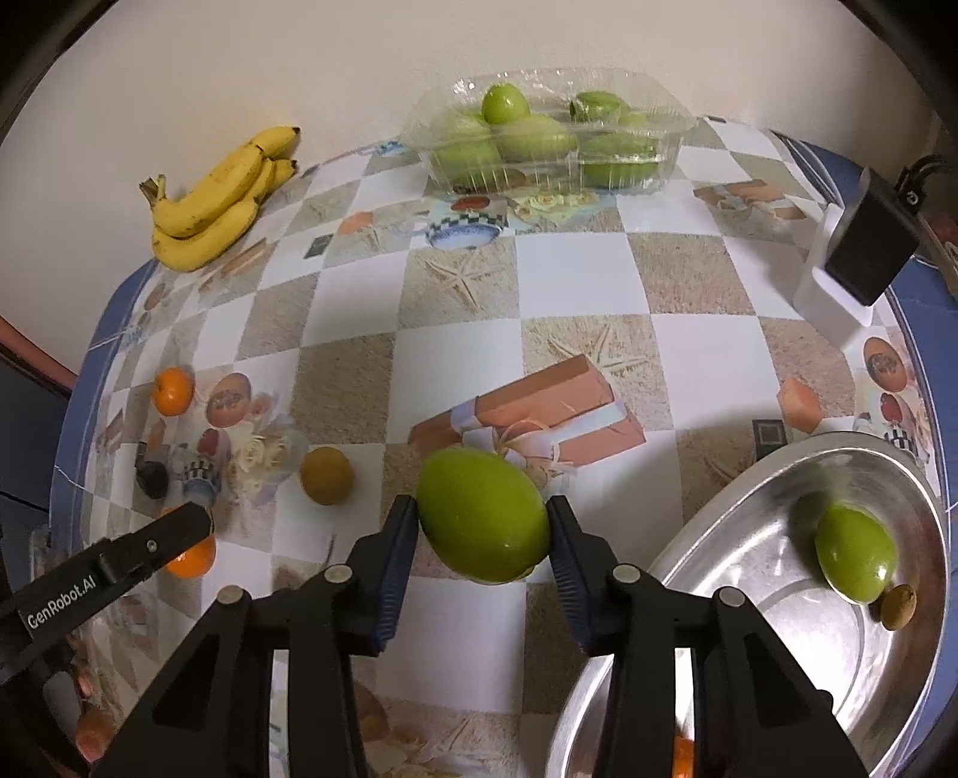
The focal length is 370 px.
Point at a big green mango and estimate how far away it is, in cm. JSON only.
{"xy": [482, 524], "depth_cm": 10.2}
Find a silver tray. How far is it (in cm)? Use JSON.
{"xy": [749, 539], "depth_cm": 11.7}
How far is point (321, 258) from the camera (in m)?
0.23
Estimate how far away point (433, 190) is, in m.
0.24
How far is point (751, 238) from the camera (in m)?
0.17
